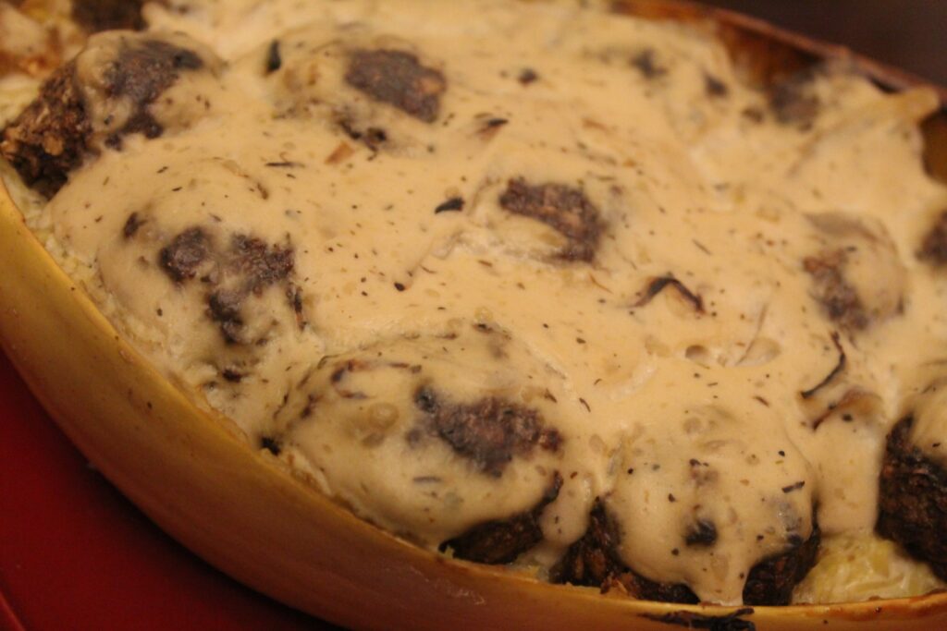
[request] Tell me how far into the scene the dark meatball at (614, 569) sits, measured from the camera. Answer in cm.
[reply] 30.1 centimetres
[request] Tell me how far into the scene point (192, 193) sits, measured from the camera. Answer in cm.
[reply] 30.3 centimetres
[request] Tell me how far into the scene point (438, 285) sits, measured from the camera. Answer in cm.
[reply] 31.2 centimetres
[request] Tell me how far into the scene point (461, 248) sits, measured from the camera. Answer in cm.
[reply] 32.2 centimetres
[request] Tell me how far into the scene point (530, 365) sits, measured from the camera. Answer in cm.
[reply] 30.3 centimetres
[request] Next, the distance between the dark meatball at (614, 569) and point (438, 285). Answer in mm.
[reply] 69 millimetres
